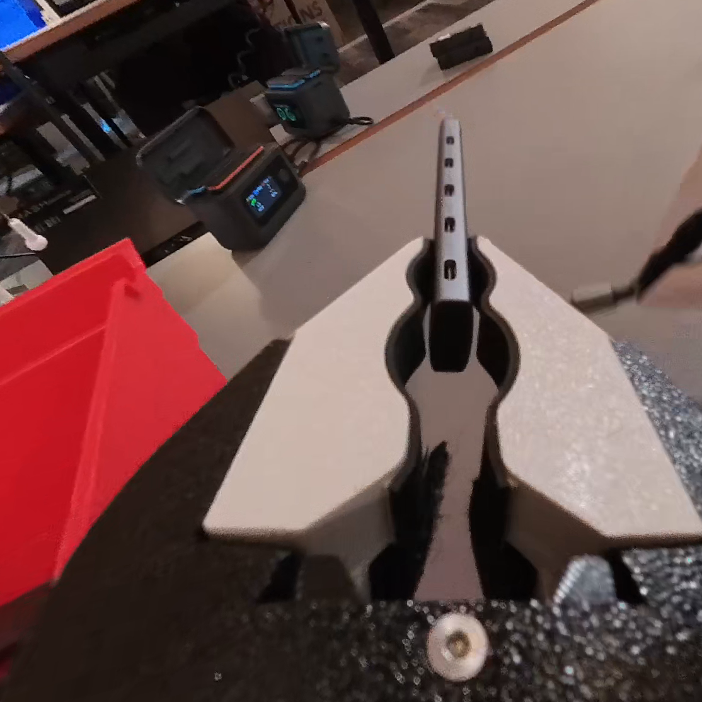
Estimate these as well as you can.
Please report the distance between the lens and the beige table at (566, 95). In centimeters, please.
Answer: Roughly 34.4 cm.
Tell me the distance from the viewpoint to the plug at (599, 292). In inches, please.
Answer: About 8.5 in.
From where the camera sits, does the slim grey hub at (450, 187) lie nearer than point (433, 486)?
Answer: Yep.
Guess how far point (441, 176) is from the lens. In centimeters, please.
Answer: Estimated at 15.0 cm.
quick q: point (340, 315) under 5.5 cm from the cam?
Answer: Nope.
